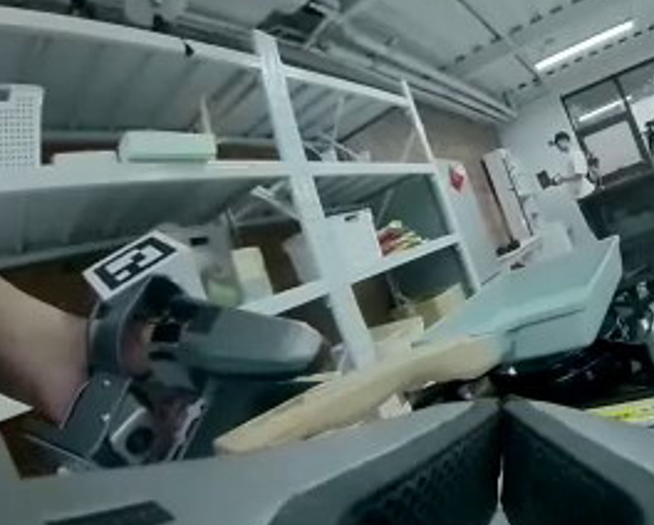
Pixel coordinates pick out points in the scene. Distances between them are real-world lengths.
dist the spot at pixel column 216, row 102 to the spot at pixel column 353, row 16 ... 1.5 m
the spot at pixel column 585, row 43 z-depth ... 2.9 m
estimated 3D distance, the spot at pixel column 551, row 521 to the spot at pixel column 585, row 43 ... 4.5 m
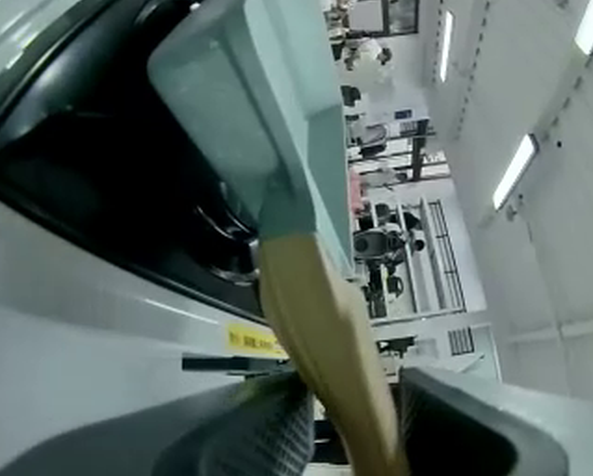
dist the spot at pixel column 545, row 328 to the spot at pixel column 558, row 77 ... 2.6 m
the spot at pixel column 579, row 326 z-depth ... 1.7 m
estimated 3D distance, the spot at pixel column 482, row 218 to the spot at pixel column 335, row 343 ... 4.2 m
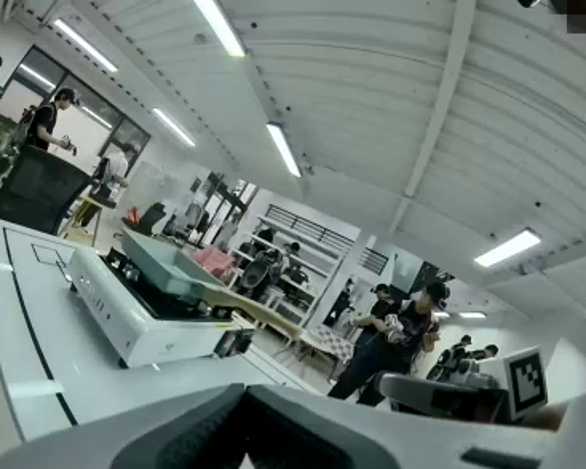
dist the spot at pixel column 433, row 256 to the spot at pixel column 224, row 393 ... 4.5 m
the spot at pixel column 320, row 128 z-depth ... 3.1 m
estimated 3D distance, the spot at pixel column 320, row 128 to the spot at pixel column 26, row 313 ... 3.3 m
